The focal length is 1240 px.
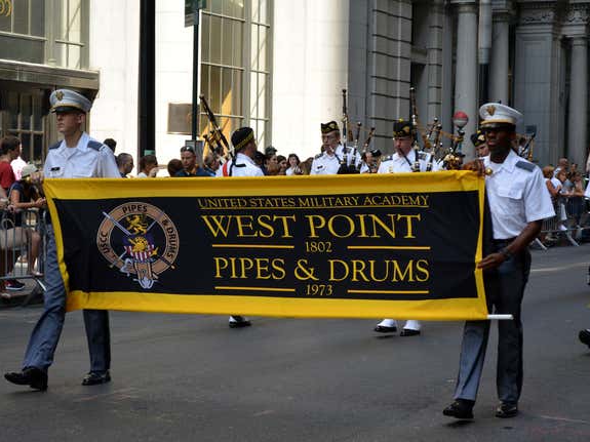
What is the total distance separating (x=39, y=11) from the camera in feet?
79.9

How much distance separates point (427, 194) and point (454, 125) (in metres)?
33.0

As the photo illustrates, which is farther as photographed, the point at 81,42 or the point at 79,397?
the point at 81,42

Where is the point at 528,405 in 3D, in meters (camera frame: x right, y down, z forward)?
(1.57, 1.24, 8.35)

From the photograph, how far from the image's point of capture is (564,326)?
41.9 ft

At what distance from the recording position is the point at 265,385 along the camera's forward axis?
9.04 metres

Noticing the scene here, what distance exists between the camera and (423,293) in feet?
26.4

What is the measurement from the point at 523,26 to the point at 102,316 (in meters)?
42.4

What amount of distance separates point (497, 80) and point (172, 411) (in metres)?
38.8

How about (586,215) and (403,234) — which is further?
(586,215)

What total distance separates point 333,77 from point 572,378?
23.5m

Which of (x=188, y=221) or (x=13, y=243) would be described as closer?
(x=188, y=221)

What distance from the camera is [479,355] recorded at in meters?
7.65

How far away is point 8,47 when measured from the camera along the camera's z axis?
930 inches

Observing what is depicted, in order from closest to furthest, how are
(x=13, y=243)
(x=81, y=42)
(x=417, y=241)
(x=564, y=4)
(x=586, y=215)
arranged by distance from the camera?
(x=417, y=241)
(x=13, y=243)
(x=81, y=42)
(x=586, y=215)
(x=564, y=4)

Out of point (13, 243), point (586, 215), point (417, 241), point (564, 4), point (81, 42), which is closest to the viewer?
point (417, 241)

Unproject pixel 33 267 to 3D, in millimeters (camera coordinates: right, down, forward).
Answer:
(-3184, 562, 15154)

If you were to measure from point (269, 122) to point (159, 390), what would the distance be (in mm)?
23869

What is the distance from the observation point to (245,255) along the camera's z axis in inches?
343

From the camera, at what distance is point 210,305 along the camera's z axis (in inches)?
347

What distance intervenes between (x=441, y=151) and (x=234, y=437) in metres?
28.1

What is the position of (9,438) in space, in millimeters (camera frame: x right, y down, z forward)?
(-1646, 1255, 7186)

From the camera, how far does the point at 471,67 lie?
41.0 m
